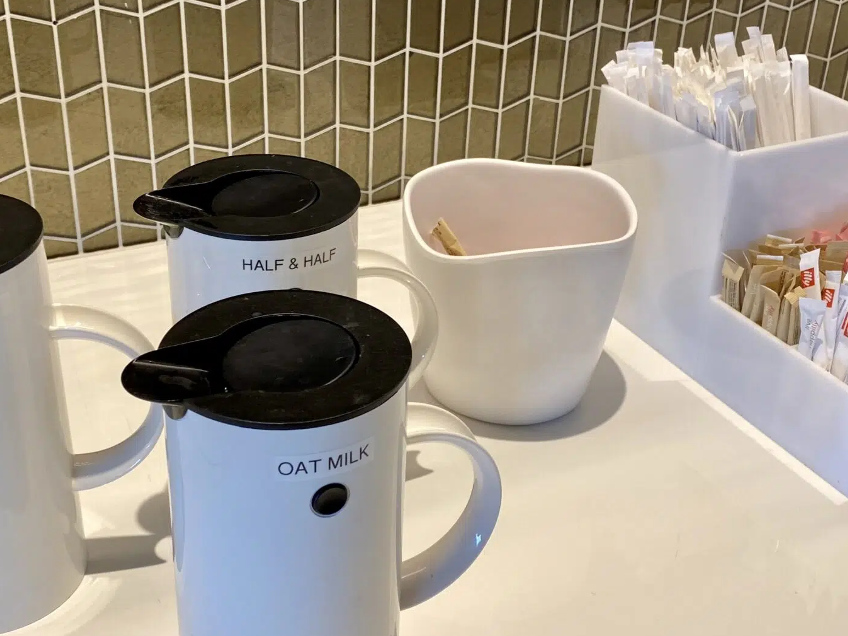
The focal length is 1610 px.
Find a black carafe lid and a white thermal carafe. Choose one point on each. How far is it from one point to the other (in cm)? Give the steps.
Black carafe lid: at (275, 361), depth ≈ 68.1 cm
White thermal carafe: at (295, 532), depth ≈ 66.9 cm
Gap in the image plane ≈ 7.2 cm
Depth gap = 68.1 - 66.9 = 1.2 cm
Total distance = sqrt(gap in the image plane^2 + depth gap^2) = sqrt(7.2^2 + 1.2^2) = 7.3 cm
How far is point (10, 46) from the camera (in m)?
1.078
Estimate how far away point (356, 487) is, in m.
0.670
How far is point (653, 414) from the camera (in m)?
1.003
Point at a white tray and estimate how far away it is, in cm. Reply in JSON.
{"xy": [740, 350], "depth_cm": 99.0}
